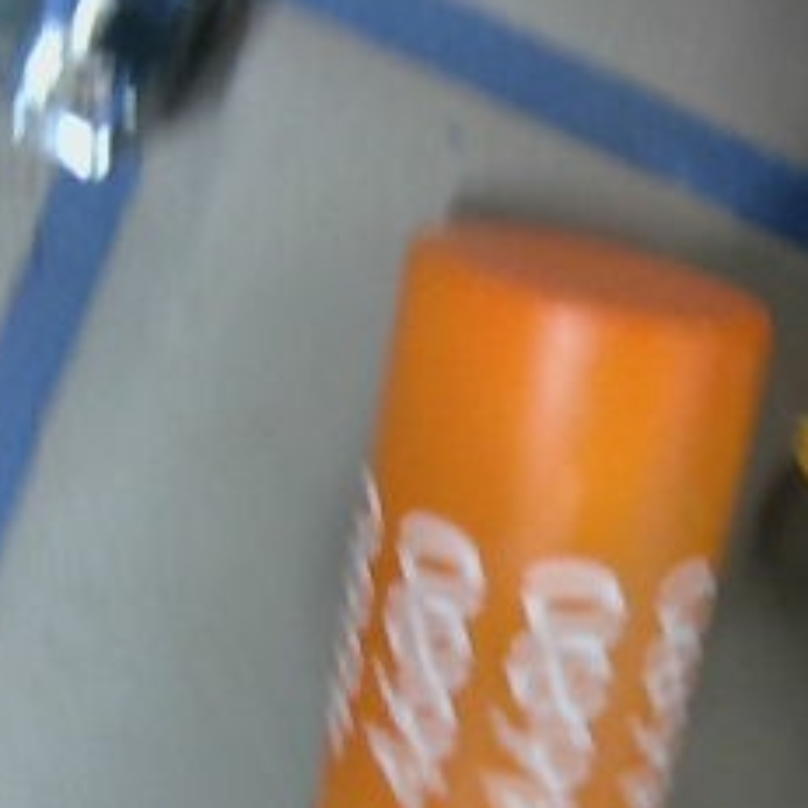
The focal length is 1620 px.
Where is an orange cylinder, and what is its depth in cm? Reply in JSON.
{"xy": [575, 379], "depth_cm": 18.3}
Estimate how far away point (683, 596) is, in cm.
19.9
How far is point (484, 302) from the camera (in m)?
0.183
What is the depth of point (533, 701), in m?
0.195
